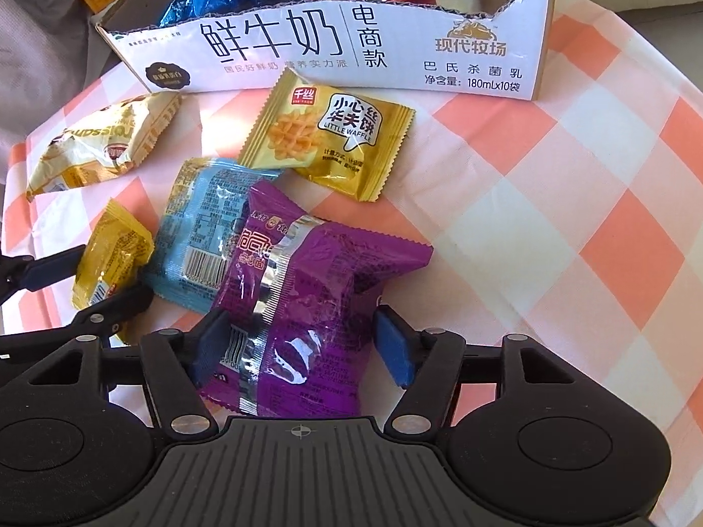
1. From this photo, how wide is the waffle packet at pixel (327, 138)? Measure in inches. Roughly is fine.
about 2 inches
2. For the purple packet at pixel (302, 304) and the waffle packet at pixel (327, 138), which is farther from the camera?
the waffle packet
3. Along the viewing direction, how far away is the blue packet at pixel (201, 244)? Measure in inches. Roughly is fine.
about 8 inches
